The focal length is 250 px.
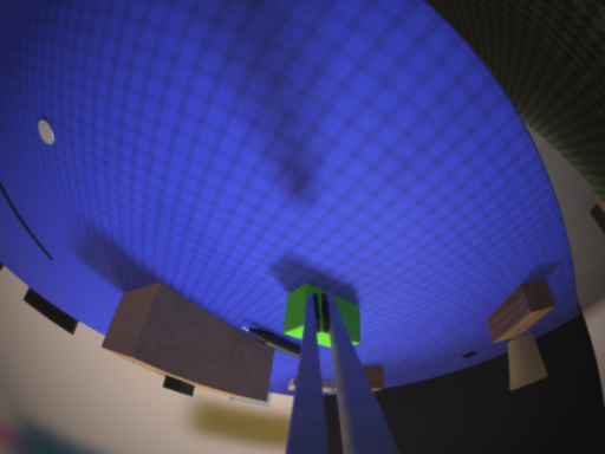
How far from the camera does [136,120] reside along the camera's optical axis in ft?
0.311

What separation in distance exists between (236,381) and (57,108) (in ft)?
1.025

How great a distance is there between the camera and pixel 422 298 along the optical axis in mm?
190

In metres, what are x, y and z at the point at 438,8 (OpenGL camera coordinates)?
(0.335, 0.535, -0.370)

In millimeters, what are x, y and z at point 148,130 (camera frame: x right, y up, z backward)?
(-76, 48, -99)

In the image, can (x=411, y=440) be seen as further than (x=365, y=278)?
Yes

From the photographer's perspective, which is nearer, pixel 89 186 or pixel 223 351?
pixel 89 186

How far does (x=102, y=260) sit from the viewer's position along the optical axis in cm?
20.7

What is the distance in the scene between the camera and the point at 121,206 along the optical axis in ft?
0.462

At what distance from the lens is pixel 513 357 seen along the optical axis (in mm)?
286

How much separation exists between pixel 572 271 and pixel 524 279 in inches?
3.50

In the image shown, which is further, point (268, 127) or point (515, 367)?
point (515, 367)

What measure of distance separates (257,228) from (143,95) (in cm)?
9.6

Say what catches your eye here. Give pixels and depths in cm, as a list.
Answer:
- box [188,344]: 21.5 cm
- block [299,309]: 17.1 cm
- coin [46,131]: 9.2 cm
- marker [274,342]: 26.7 cm
- cup [525,362]: 25.7 cm

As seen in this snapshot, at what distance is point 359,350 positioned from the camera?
1.009 feet

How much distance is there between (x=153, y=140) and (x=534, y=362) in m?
0.568

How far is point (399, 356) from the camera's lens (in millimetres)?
331

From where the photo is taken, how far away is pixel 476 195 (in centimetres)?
10.9
